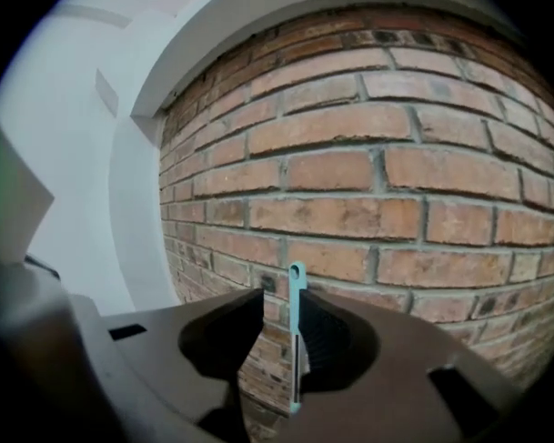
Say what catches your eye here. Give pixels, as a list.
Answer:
- handle (297,296)

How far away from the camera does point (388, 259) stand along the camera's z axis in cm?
12.9

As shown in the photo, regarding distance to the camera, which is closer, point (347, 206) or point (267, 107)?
point (347, 206)

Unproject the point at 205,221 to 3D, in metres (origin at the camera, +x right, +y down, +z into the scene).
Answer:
(-0.159, 0.000, 0.285)

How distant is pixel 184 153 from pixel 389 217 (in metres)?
0.463

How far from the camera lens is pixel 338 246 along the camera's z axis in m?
0.158

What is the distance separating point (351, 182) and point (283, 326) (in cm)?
25.6

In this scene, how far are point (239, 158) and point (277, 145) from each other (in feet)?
0.240

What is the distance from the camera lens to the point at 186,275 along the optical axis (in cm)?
38.3

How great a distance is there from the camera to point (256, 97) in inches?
7.49

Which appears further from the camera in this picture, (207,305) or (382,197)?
(382,197)

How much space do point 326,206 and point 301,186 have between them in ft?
0.136

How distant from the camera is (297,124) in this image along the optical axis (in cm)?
16.4

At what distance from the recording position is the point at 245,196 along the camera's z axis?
8.68 inches

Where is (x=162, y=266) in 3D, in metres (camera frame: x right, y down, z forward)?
(-0.469, 0.184, 0.458)

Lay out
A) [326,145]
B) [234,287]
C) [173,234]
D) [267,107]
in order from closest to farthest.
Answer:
[326,145] < [267,107] < [234,287] < [173,234]

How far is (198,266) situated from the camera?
1.079ft

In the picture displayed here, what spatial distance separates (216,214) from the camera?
26.3 centimetres
